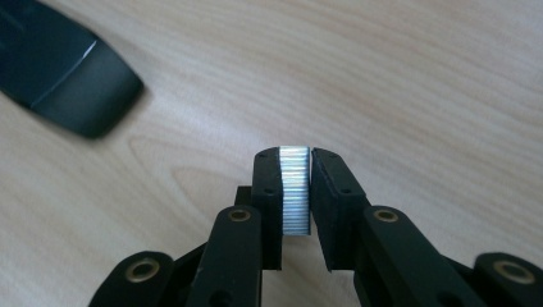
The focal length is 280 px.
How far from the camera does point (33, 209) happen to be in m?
0.128

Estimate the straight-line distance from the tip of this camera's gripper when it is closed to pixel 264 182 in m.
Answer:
0.033

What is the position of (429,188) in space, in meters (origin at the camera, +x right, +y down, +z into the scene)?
(0.072, 0.016, 0.126)

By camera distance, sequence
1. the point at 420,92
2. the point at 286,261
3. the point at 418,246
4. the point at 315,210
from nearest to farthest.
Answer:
the point at 418,246 → the point at 315,210 → the point at 286,261 → the point at 420,92

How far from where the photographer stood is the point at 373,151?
13.2cm

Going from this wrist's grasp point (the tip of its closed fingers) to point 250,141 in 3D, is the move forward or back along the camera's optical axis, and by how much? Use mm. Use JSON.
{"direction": "forward", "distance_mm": 23}

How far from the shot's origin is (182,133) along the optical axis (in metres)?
0.137

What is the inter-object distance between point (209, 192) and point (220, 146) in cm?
2.3

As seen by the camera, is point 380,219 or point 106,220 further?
point 106,220

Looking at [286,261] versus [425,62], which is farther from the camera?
[425,62]

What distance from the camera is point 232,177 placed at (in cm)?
13.0

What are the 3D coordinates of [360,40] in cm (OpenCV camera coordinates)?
(4.8, -6.1, 14.9)

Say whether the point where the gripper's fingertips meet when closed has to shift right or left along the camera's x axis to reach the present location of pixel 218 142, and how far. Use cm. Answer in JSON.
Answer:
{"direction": "left", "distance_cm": 3.4}

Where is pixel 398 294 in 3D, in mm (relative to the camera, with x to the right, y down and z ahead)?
(23, 26, 51)

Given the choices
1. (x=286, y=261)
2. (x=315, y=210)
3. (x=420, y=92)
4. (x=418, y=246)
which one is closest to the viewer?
(x=418, y=246)

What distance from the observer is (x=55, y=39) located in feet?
0.450

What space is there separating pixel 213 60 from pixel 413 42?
4.23 inches

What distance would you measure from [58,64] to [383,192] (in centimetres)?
16.5

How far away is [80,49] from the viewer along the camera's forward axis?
13.5cm

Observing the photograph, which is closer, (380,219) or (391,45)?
(380,219)

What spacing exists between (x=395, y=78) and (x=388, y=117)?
0.072 ft

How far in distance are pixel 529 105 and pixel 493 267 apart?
12.4cm

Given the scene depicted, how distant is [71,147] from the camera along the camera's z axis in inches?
5.38

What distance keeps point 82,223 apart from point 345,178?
119 millimetres

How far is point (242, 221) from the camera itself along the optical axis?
0.222ft

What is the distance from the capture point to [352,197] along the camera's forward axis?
73 mm

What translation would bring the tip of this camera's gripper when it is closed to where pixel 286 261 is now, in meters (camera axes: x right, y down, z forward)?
(-0.002, 0.040, 0.006)
